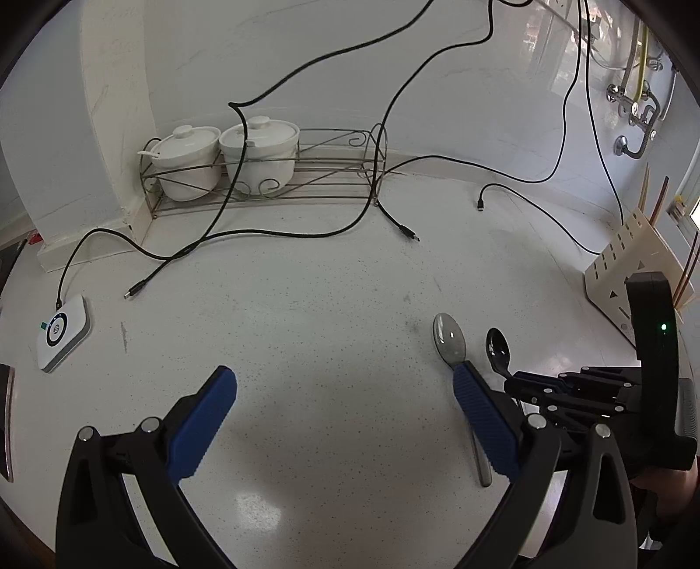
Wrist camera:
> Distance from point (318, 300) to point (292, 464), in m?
0.15m.
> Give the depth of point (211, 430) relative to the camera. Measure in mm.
79mm.
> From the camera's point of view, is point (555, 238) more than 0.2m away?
Yes.
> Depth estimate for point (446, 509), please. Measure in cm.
15cm.
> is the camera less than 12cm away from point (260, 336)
No.
